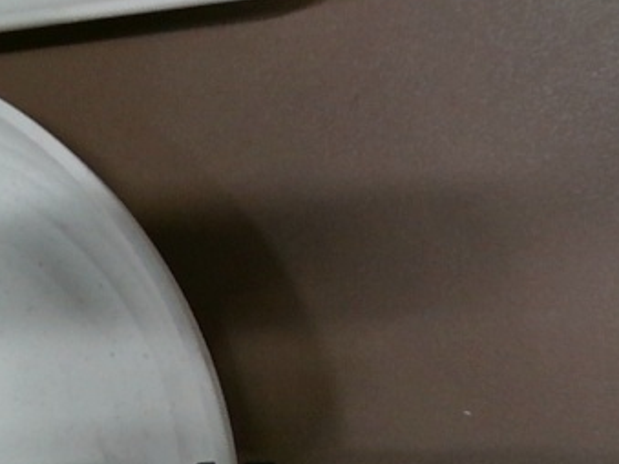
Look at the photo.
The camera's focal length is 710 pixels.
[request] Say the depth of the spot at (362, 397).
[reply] around 15.8 cm
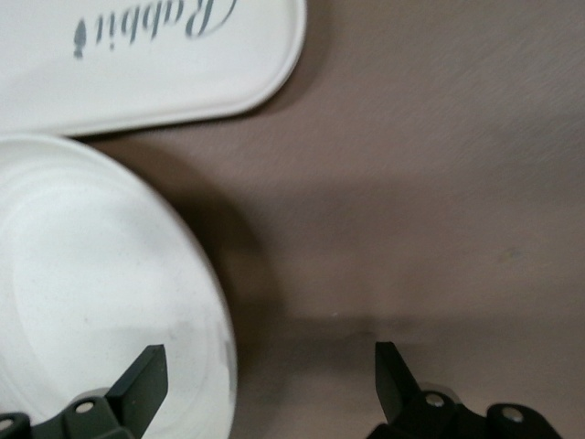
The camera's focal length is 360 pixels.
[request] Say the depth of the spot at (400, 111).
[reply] around 13.5 cm
